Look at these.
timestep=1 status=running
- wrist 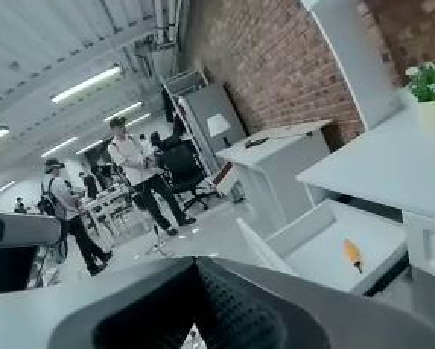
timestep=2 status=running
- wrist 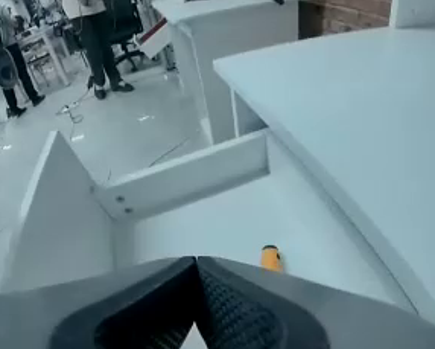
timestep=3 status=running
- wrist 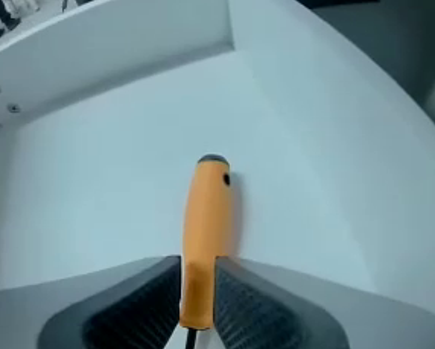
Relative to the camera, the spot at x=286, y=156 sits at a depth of 0.16 metres.
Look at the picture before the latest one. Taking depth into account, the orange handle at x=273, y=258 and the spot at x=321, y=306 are 0.24 metres apart.
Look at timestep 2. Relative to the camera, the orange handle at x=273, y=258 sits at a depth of 0.29 metres.
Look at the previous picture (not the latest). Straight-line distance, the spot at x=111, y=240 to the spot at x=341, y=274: 0.34 metres.
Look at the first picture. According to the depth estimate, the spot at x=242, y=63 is 2.07 metres from the camera.
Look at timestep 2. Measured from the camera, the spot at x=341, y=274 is 0.26 metres away.
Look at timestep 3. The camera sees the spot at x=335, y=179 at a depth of 0.13 metres.
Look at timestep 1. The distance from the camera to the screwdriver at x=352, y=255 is 0.58 metres.
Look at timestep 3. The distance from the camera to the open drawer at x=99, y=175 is 0.17 metres.
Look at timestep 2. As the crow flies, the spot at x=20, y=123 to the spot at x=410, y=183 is 3.11 metres.
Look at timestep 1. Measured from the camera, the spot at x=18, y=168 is 3.58 metres away.
